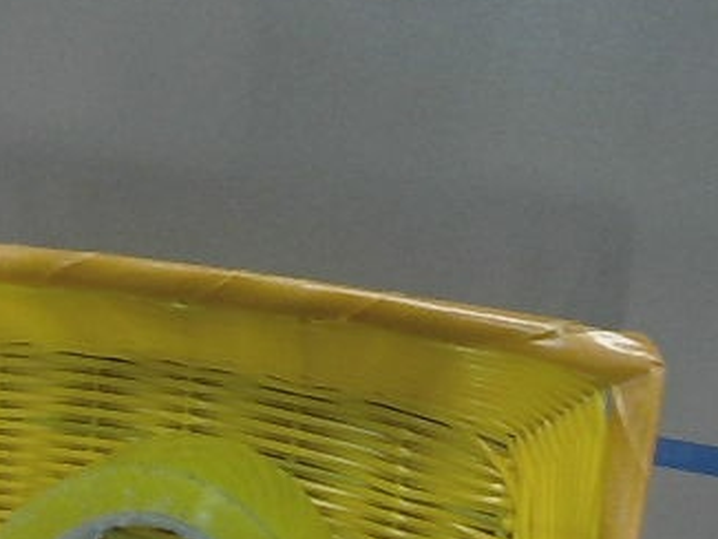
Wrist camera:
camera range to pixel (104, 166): 37.1 cm
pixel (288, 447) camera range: 34.9 cm
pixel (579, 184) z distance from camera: 34.9 cm
